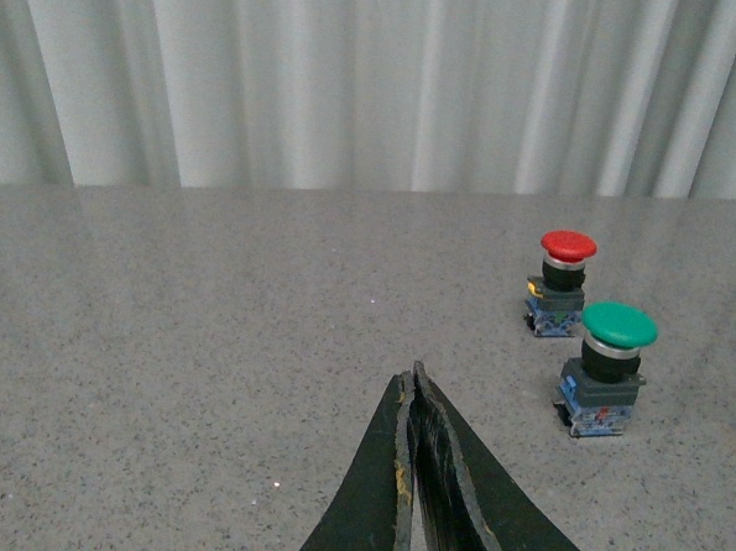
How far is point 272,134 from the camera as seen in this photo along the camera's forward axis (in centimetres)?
64.2

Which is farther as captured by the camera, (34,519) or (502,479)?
(34,519)

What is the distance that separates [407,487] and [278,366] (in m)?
0.278

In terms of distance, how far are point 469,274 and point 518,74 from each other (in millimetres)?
297

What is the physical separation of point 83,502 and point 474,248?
15.77 inches

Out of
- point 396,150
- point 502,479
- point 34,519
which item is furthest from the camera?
point 396,150

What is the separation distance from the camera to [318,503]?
243 millimetres

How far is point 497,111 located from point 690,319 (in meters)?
0.344

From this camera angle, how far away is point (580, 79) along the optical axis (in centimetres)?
61.6

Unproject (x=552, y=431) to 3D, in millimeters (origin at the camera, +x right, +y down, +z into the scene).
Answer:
(108, 92, 291)

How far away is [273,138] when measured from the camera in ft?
2.112

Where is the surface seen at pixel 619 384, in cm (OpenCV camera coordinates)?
(13.7, 6.0, 27.0)

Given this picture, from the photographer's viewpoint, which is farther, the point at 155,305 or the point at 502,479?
the point at 155,305

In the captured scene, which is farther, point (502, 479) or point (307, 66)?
point (307, 66)

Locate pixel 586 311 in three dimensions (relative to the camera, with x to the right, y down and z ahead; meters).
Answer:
(0.119, 0.020, 0.270)

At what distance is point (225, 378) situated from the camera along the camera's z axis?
324mm

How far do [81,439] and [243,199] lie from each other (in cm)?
40.9

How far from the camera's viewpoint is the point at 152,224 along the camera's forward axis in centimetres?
55.4

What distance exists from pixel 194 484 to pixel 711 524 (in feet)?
0.840

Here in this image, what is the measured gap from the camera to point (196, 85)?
0.604 metres

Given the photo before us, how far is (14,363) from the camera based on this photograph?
0.330m

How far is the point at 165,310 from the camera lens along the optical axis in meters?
0.394

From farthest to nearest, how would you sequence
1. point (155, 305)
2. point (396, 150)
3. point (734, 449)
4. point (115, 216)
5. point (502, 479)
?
point (396, 150), point (115, 216), point (155, 305), point (734, 449), point (502, 479)
